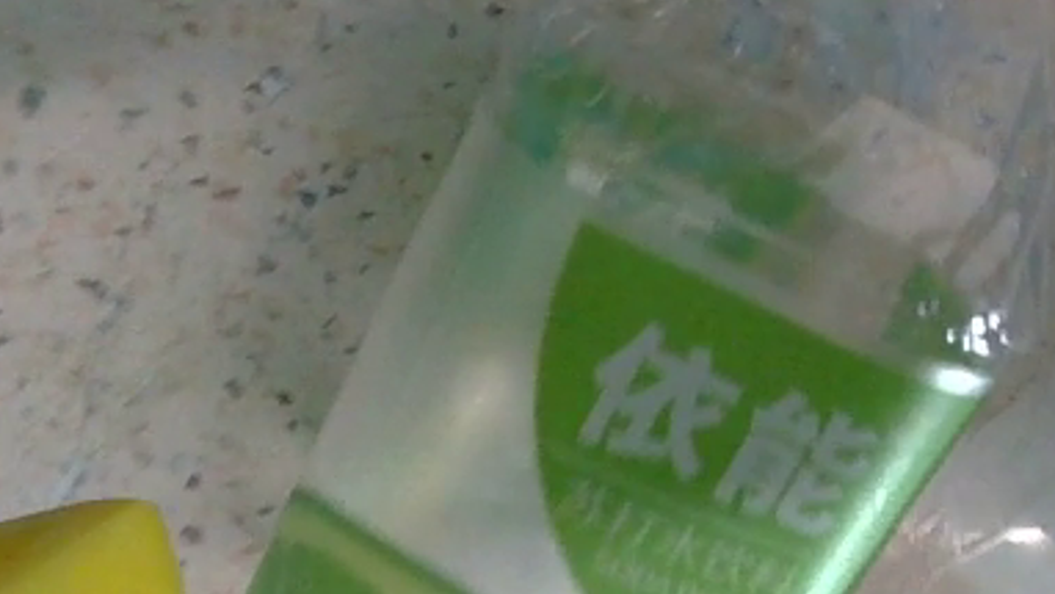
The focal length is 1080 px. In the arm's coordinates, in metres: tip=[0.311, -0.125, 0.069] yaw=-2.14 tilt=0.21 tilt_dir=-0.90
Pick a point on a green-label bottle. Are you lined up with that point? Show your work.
Green-label bottle: at (713, 446)
Spot straight below the gripper: (699, 541)
Gap right in the picture ≈ 0.001 m
Gap up in the picture ≈ 0.009 m
Picture right, in the arm's axes = (cos(yaw), sin(yaw)) = (cos(-2.14), sin(-2.14)) = (-0.539, -0.842)
Picture up, in the arm's axes = (-sin(yaw), cos(yaw)) = (0.842, -0.539)
Move = gap right × picture right + gap up × picture up = 0.001 × (-0.539, -0.842) + 0.009 × (0.842, -0.539) = (0.007, -0.006) m
New position = tip + move = (0.311, -0.125) + (0.007, -0.006) = (0.318, -0.131) m
Distance to move = √(0.007² + (-0.006)²) = 0.009 m
Lined up (within 0.02 m)? 0.009 < 0.02, so yes
